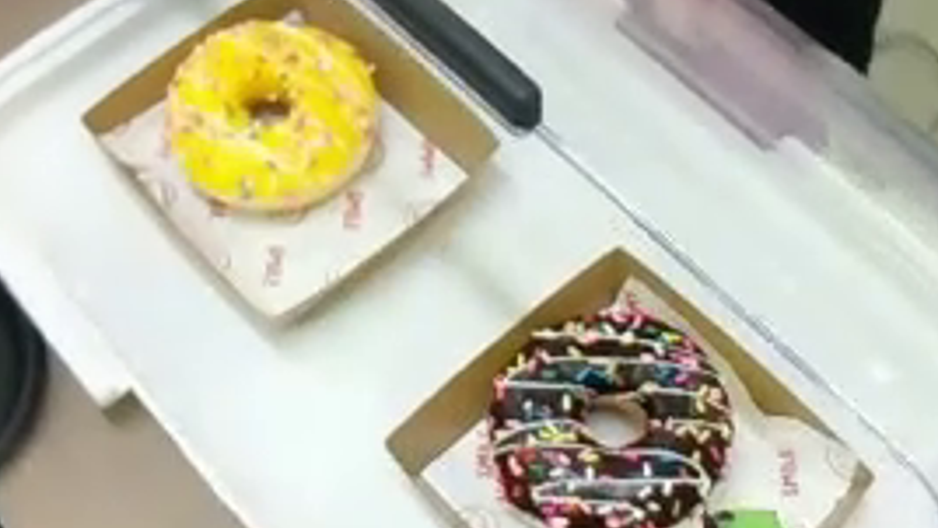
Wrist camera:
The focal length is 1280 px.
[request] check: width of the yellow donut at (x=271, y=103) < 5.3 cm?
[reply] no
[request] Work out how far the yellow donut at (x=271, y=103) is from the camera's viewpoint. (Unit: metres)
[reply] ~0.560 m
